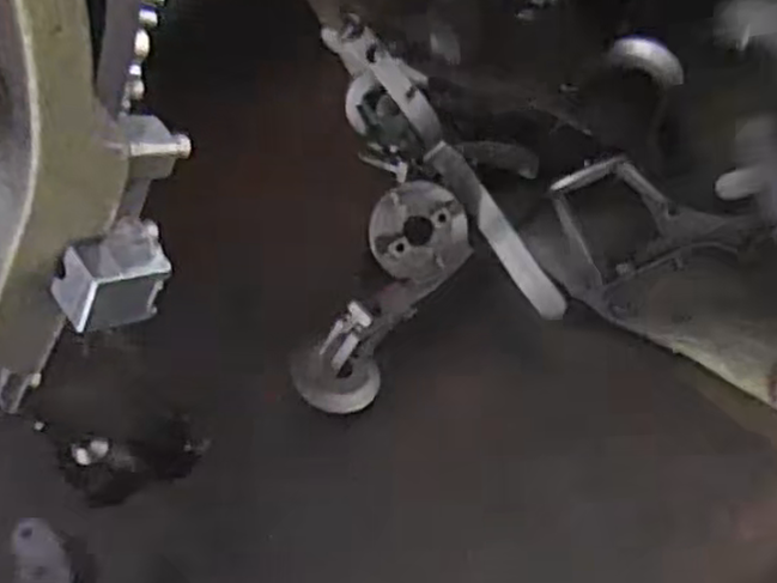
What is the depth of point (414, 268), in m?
0.350
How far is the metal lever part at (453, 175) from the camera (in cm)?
37.1
